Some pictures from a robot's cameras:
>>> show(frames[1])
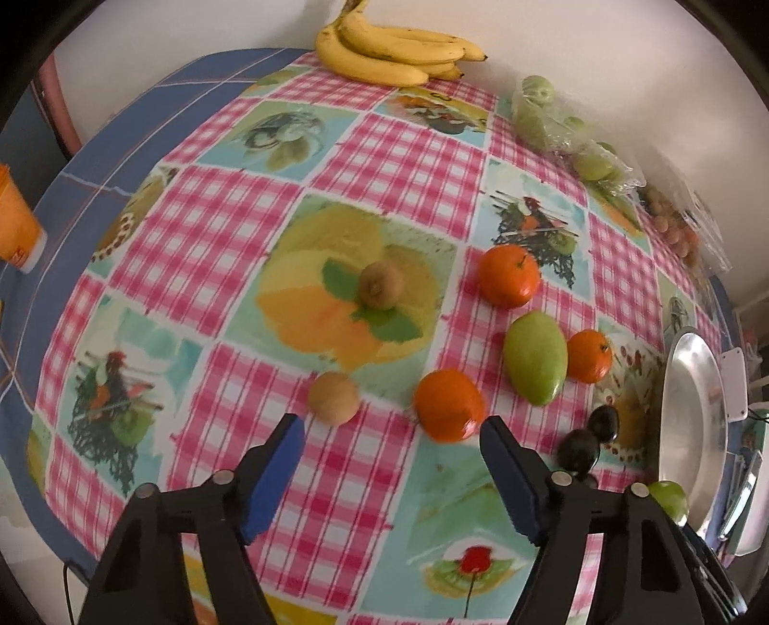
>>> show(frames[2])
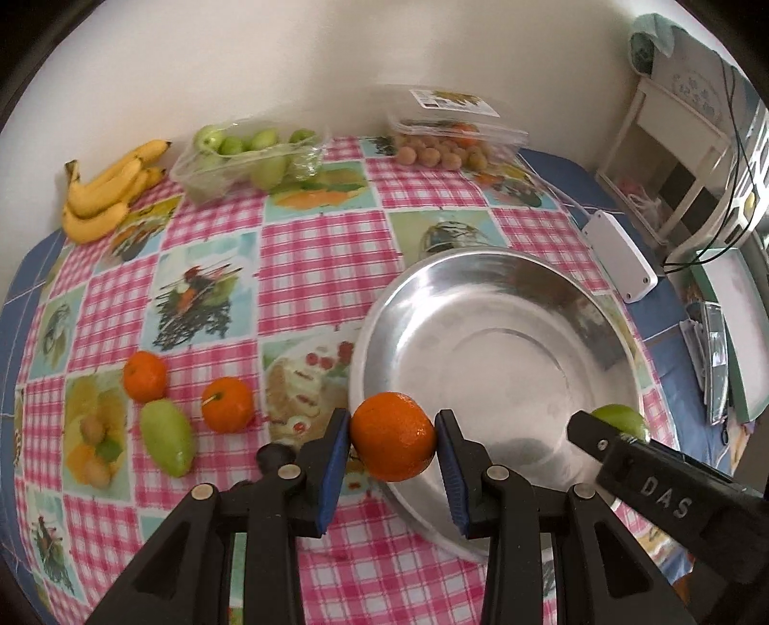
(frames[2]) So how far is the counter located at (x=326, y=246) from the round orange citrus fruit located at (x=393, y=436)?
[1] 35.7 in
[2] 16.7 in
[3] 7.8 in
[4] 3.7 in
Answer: [3] 7.8 in
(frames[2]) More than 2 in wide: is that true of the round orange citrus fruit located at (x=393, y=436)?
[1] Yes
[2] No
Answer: [2] No
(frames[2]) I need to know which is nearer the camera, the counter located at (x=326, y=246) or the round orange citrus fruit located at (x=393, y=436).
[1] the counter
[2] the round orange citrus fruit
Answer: [2] the round orange citrus fruit
